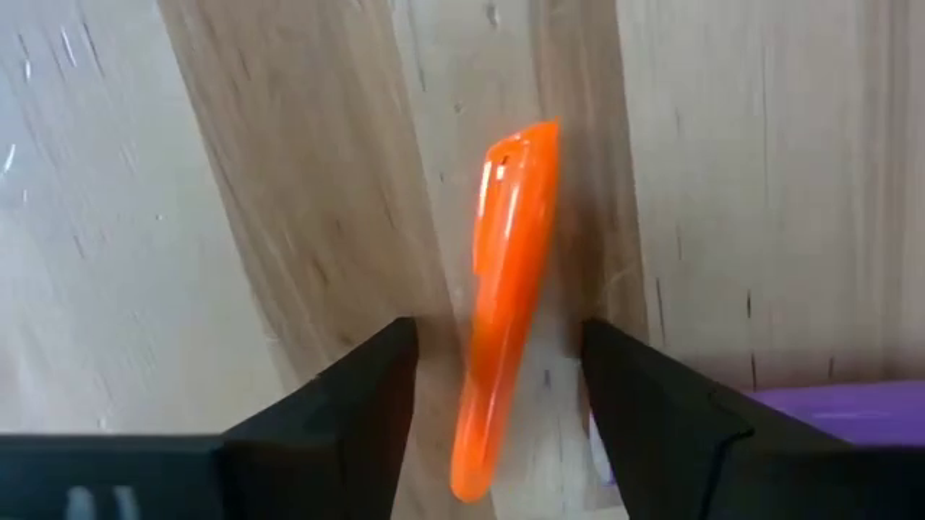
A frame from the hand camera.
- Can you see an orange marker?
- yep
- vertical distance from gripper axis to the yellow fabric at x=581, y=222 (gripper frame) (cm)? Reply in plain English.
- I can't tell, because I don't see any yellow fabric.
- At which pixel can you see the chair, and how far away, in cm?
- I can't see the chair here.
